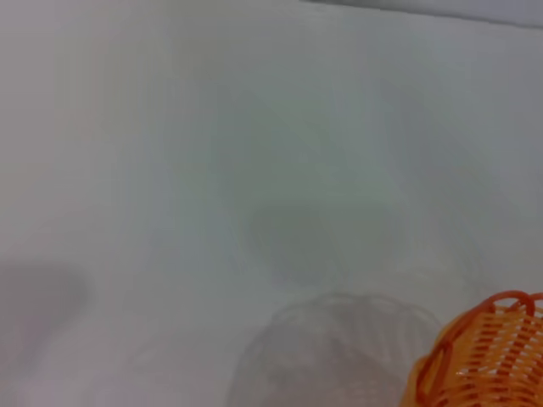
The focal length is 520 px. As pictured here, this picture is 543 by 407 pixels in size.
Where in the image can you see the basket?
[484, 357]

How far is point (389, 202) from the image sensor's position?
1.175ft

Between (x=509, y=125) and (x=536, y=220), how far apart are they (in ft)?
0.31

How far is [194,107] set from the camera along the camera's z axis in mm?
318

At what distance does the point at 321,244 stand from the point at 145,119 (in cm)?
12.8

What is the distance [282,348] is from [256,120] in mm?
146

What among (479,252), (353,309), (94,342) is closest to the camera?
(94,342)

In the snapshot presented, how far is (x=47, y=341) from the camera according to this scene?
0.23 meters

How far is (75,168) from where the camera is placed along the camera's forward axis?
26.7 centimetres

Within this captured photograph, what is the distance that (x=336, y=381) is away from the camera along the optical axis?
28.1 cm

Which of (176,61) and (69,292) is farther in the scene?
(176,61)

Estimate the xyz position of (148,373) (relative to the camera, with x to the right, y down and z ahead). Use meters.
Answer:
(-0.054, 0.077, 0.239)

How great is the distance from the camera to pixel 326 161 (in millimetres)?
348

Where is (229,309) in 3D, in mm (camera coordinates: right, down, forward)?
(-19, 54, 271)

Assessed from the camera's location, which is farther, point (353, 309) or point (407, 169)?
point (407, 169)

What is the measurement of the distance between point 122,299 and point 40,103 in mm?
114

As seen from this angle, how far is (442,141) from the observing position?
1.359 feet

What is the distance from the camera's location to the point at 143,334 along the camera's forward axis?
0.806 feet
